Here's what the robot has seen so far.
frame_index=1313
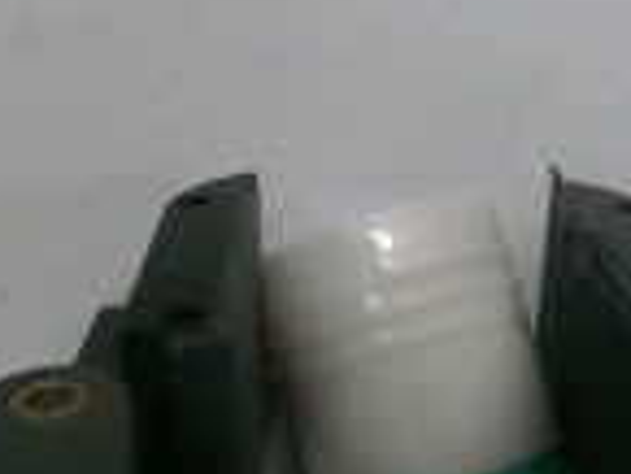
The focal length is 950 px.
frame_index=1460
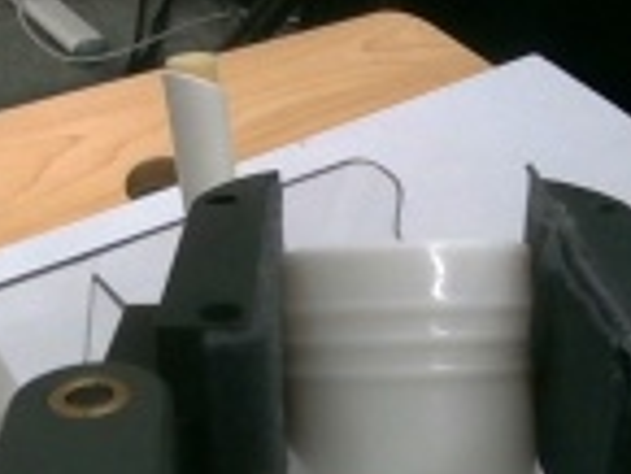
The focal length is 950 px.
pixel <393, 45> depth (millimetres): 581
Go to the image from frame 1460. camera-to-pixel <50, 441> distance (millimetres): 72
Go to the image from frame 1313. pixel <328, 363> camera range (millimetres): 79
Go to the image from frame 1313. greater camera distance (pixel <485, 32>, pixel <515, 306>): pixel <485, 32>
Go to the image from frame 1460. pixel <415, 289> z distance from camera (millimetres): 98
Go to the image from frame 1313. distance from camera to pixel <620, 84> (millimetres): 117
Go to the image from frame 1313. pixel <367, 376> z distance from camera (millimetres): 77
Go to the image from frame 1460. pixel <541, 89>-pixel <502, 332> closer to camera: pixel <502, 332>
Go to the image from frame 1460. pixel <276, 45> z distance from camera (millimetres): 546
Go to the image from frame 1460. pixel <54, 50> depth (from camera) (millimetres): 1645
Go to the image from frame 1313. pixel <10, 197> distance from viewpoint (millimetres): 106
